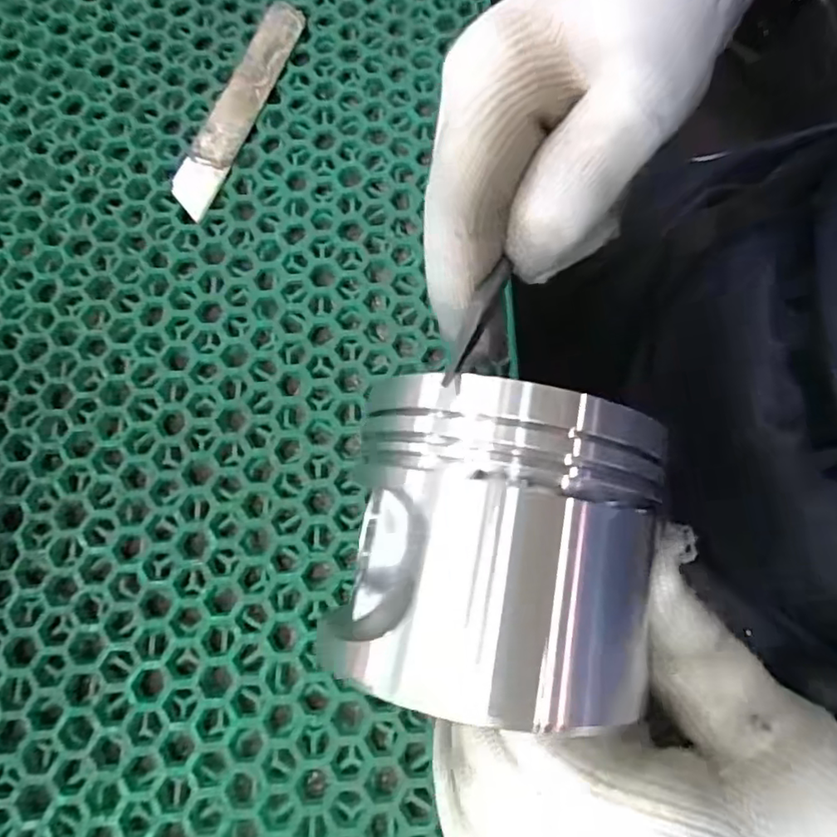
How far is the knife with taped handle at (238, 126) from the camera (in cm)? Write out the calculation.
Edge pixels: (293, 5), (182, 209)
Physical size ≈ 9.5 cm
Size in pixels = √((293 − 182)² + (209 − 5)²) = 232 px
Focal length ≈ 580 px
Depth = focal length × physical size / size in pixels = 580 × 9.5 / 232 = 23.8 cm
